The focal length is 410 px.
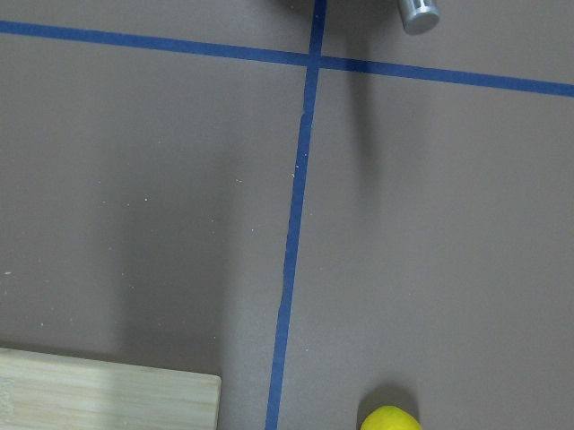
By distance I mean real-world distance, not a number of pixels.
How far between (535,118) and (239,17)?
259mm

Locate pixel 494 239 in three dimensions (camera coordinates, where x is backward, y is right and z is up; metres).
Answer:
(-0.346, 0.172, -0.022)

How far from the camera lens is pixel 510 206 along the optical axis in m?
0.345

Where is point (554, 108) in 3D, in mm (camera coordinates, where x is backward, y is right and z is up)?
(-344, 222, 87)

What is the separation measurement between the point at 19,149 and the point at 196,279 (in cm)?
18.3

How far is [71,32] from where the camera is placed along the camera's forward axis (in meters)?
0.342

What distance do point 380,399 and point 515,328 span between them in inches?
5.03

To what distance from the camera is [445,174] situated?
345mm

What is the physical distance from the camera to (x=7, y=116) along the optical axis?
1.127ft

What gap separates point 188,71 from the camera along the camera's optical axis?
343mm

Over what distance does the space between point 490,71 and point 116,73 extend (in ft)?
1.016

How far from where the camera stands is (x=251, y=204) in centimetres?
34.5

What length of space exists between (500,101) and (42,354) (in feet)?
1.419

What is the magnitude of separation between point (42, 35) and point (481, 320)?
436 millimetres

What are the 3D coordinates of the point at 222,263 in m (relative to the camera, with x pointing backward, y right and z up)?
(-0.346, -0.055, -0.042)

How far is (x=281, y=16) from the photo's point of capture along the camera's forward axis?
0.342 metres

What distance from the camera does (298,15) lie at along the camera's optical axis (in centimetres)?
34.2

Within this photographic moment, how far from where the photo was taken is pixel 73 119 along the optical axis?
34.4 centimetres
